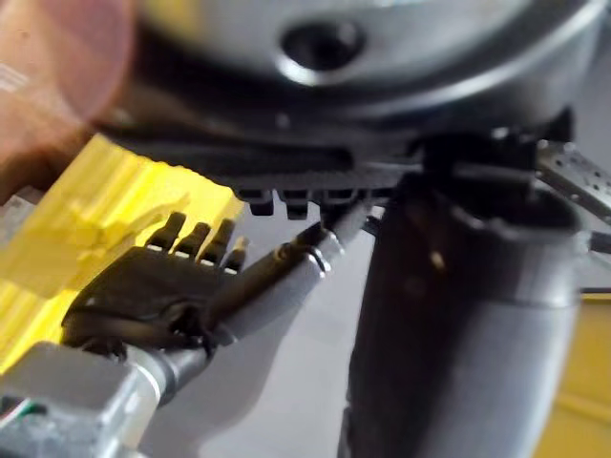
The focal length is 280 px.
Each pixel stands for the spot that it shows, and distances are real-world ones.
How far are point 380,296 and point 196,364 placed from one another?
0.13m

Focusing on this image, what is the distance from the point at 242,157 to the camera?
0.06 metres

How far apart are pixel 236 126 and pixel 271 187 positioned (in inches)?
1.06

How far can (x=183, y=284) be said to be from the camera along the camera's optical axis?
0.19 m

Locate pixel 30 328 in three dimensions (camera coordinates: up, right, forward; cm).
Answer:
(-5.4, -18.5, 18.0)

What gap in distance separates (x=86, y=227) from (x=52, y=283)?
0.04 metres

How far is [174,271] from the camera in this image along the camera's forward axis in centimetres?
19.4

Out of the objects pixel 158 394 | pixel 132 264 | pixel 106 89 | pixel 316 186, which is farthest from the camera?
pixel 132 264

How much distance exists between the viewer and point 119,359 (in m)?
0.13

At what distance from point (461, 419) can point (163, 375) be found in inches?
5.52

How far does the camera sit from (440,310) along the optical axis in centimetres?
4.9

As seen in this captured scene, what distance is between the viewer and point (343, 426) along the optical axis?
7.7cm

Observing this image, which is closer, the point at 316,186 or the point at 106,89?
the point at 106,89

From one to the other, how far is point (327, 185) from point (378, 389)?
0.158 feet

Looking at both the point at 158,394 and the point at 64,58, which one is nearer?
the point at 64,58

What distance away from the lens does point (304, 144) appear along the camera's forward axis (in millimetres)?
52

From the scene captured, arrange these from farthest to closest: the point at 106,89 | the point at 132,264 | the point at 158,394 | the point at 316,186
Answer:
the point at 132,264 > the point at 158,394 > the point at 316,186 > the point at 106,89

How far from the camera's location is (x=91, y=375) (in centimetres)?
10.8

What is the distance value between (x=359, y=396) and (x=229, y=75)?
0.07 meters

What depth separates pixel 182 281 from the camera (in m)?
0.19

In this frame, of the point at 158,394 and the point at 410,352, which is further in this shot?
the point at 158,394

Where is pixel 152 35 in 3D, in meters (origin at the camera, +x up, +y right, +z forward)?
(0.030, -0.024, 0.041)

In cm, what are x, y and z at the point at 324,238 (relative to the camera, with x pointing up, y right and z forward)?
(0.3, 0.3, 14.7)
